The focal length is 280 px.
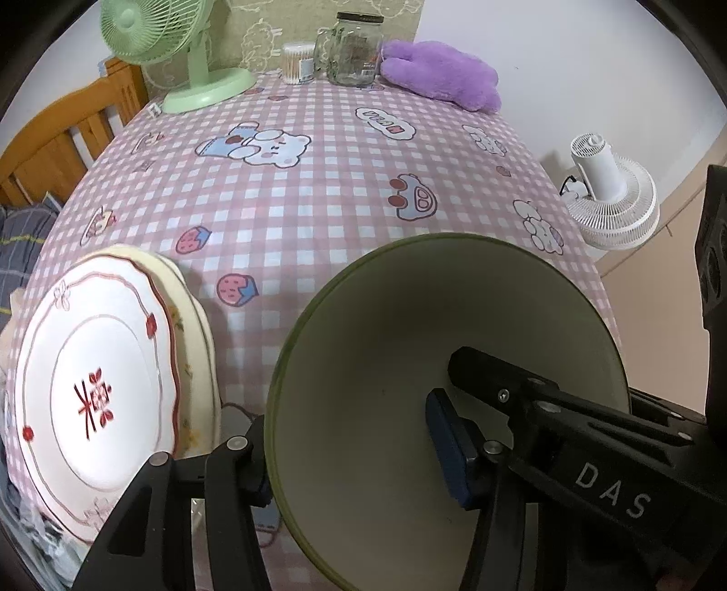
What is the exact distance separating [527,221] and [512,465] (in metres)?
0.288

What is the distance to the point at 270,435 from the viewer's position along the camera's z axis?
65 mm

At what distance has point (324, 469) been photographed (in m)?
0.080

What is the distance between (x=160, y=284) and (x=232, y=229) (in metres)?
0.091

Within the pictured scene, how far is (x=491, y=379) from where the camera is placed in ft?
0.323

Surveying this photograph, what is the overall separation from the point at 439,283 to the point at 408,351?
0.031 meters

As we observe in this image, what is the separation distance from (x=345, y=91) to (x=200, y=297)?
0.381 meters

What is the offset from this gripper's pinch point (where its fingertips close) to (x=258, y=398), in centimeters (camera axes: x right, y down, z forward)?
(-6.4, 1.4, 2.3)

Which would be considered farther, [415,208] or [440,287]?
[415,208]

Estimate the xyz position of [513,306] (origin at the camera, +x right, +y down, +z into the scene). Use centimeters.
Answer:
(6.2, -0.5, 10.6)

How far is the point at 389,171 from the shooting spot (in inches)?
9.91

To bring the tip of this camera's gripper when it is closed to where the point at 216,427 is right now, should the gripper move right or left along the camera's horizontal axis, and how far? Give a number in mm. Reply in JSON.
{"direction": "left", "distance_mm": 70}

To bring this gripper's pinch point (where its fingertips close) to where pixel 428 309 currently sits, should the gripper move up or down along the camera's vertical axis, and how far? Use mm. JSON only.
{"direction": "up", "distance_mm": 38}

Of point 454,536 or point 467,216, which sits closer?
point 454,536

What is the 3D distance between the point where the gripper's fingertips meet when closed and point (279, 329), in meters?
0.074

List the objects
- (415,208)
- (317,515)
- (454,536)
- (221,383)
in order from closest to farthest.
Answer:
(317,515) → (454,536) → (221,383) → (415,208)

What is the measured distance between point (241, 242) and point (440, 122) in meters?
0.329

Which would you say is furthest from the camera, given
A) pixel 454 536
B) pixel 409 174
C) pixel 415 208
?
pixel 409 174

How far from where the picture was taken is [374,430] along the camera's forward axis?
0.102 metres

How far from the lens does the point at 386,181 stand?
0.244 meters

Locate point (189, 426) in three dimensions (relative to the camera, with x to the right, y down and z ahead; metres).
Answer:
(-0.078, 0.048, 0.098)

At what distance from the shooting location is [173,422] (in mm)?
93

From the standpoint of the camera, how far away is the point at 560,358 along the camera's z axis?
98 mm

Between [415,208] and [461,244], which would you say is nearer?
[461,244]

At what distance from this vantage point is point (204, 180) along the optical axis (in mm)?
214

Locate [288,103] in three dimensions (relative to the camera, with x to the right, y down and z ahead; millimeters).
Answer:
(-108, -297, 292)

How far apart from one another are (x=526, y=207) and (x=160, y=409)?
14.87 inches
